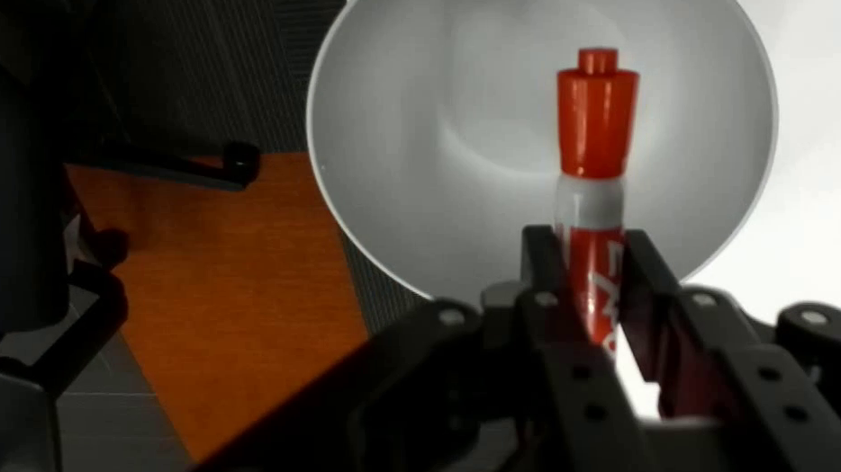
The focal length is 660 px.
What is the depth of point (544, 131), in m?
0.301
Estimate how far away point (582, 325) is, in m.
0.119
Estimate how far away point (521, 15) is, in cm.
27.4
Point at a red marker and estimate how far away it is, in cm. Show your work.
Location: (596, 86)
Endpoints: (555, 201), (622, 202)
Apparent size = sqrt((622 - 555)**2 + (202 - 201)**2) = 67 px
Real size ~ 1.6 cm
Distance = focal length * real size / apparent size = 660 * 1.6 / 67 = 15.8 cm
